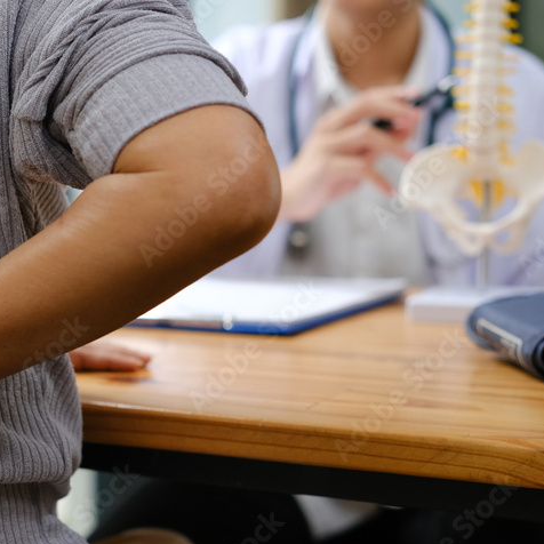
distance camera the pen at [423, 100]
Measure in m.
The pen at [423, 100] sits 1.33 meters from the camera.
Determine whether the pen at [423, 100] is narrower than 0.023 meters. Answer yes or no.
yes
